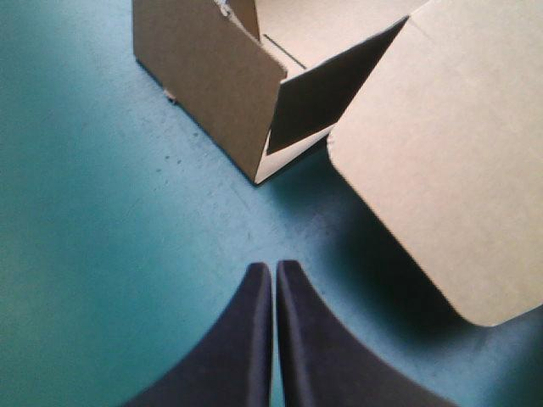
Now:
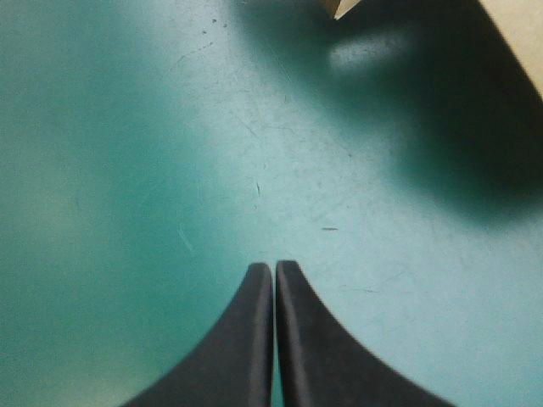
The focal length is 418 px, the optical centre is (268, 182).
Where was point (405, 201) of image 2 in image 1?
[383, 344]
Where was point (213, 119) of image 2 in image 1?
[178, 271]
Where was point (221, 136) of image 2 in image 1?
[188, 291]
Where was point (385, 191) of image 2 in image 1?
[362, 334]
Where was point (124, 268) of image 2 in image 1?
out of view
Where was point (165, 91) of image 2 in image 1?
[126, 245]
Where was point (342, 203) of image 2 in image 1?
hidden
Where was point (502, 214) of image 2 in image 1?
[476, 346]
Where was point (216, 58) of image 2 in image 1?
[176, 203]
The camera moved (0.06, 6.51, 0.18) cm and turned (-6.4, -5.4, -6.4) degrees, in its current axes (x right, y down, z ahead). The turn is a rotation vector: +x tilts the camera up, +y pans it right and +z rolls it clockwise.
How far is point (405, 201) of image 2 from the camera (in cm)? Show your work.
Same point in image 1: (383, 344)
Lens distortion: small
Corrected for the turn = (383, 344) rotated by (6.4, 5.4, 6.4) degrees = (405, 310)
Parallax in y = 310 - 201 = 109 px
Pixels from centre = 310 - 182 = 128 px
Depth = (focal length × move down - pixels from centre × move ahead) / parallax = (418 × 6.51 - 128 × 0.18) / 109 = (2721.18 - 23.04) / 109 = 2698.14 / 109 = 24.8 cm
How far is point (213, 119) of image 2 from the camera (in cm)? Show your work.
Same point in image 1: (178, 271)
Lens distortion: small
Corrected for the turn = (178, 271) rotated by (6.4, 5.4, 6.4) degrees = (213, 214)
Parallax in y = 214 - 119 = 95 px
Pixels from centre = 214 - 182 = 32 px
Depth = (focal length × move down - pixels from centre × move ahead) / parallax = (418 × 6.51 - 32 × 0.18) / 95 = (2721.18 - 5.76) / 95 = 2715.42 / 95 = 28.6 cm
